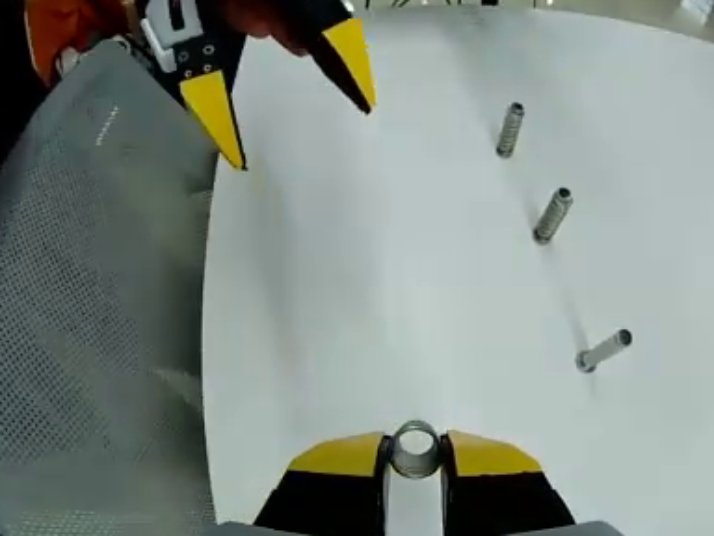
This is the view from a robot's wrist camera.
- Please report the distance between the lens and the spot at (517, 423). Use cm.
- 22.9 cm
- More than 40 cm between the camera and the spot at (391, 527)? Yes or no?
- no
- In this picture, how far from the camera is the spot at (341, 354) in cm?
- 26.4 cm
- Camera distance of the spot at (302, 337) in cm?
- 27.3 cm
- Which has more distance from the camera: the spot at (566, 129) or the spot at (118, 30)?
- the spot at (118, 30)
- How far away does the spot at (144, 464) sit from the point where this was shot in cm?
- 22.8 cm
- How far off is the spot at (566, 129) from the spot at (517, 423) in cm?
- 30.3 cm
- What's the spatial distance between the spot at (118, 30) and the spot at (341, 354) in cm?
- 141.9 cm
